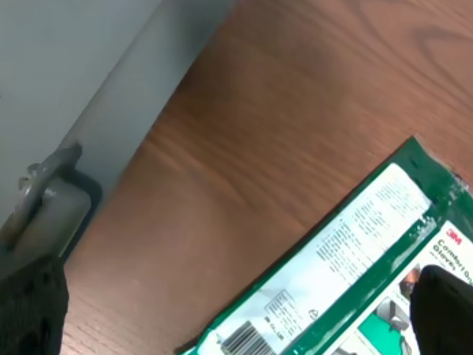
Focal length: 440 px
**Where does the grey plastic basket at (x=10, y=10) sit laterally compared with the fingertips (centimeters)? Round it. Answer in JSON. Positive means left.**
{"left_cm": 19}

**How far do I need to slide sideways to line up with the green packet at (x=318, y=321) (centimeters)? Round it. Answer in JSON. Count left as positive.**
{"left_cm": -7}

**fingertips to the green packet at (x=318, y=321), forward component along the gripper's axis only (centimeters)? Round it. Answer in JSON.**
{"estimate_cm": 18}

